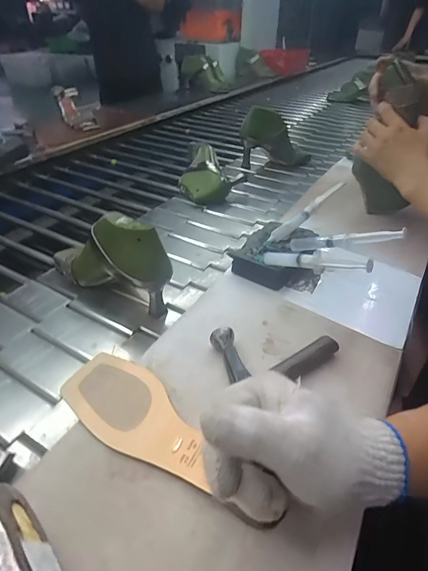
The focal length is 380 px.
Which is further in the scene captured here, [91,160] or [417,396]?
[91,160]

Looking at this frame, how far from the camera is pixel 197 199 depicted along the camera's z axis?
86.3 cm

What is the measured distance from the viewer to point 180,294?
0.602 m

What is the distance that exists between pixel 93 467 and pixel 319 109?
1866mm

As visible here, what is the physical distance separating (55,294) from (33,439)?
25.3cm

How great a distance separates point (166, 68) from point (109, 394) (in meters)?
2.343

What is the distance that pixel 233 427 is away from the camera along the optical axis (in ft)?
0.720

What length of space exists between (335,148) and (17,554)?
1.275 meters

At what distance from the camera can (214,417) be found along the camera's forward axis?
22.1 cm

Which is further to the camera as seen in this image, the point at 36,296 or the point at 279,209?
the point at 279,209

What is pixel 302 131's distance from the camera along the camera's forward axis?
1.414m

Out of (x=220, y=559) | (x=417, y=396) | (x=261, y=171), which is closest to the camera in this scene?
(x=220, y=559)

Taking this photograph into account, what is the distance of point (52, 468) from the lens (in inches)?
12.73

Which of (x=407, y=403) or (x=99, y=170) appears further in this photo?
(x=99, y=170)

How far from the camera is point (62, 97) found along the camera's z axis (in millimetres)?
1208

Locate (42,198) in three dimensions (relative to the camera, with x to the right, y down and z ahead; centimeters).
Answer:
(-39.7, -20.1, 88.2)

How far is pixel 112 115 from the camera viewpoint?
1.382 metres

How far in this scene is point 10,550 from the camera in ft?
0.737

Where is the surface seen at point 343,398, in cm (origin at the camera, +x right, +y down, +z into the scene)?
(12.8, 11.2, 37.7)

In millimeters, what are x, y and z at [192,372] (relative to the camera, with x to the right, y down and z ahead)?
(-23, 93, 405)

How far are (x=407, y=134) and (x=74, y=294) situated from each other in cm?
59.2

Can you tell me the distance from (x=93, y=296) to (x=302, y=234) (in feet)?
1.126

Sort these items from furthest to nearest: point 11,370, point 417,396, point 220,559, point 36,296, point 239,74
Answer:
point 239,74 > point 417,396 > point 36,296 > point 11,370 > point 220,559
